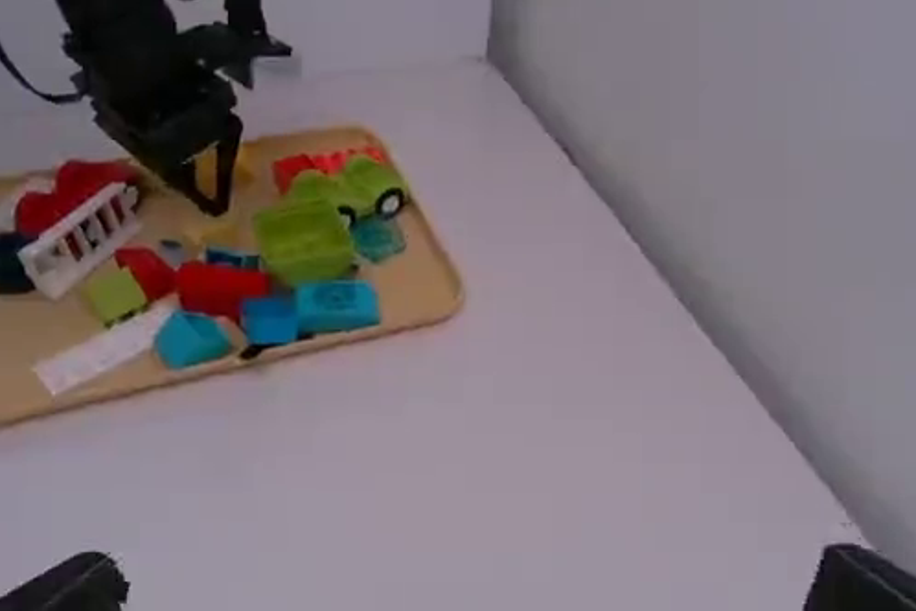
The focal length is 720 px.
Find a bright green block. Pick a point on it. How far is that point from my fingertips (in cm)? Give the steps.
Where the fingertips would meet: at (471, 589), depth ≈ 9.5 cm
Bright green block: at (114, 293), depth ≈ 50.0 cm
Ahead = object depth − fingertip depth = 50.0 − 9.5 = 40.5 cm
Right of the fingertips ≈ -24.5 cm
Down from the fingertips ≈ -5.7 cm
Total distance = √(ahead² + right² + down²) = √(40.5² + (-24.5)² + (-5.7)²) = 47.7 cm
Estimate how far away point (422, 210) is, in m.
0.611
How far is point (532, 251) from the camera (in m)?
0.607
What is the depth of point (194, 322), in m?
0.488
